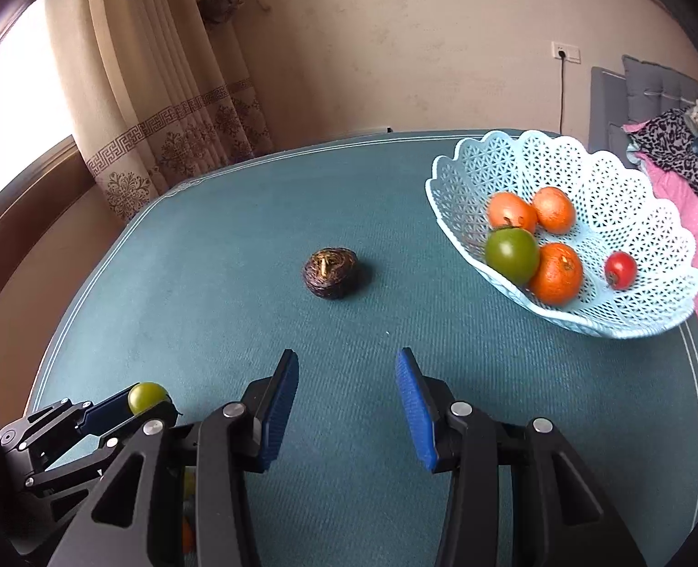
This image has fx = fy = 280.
**Question:** which is deeper the teal table located at (x=510, y=394) or the spot at (x=222, y=348)
**Answer:** spot at (x=222, y=348)

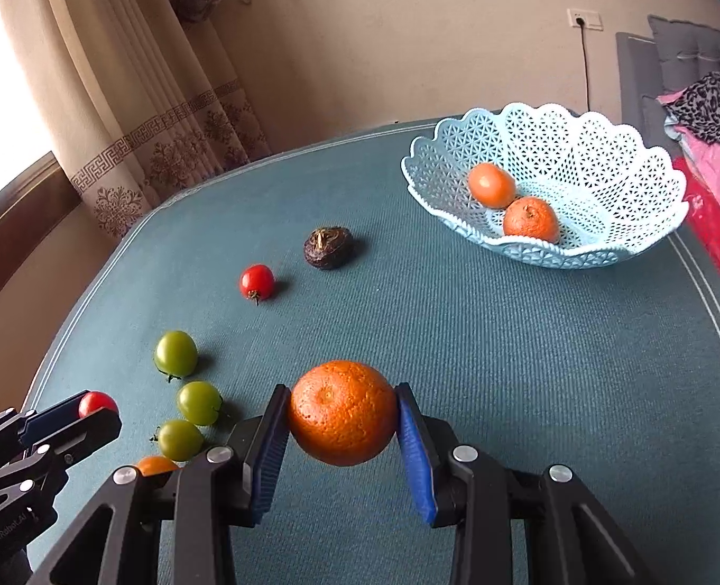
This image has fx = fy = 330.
**Question:** which is deeper the bench located at (x=531, y=384) or the dark fruit located at (x=328, y=247)
**Answer:** dark fruit

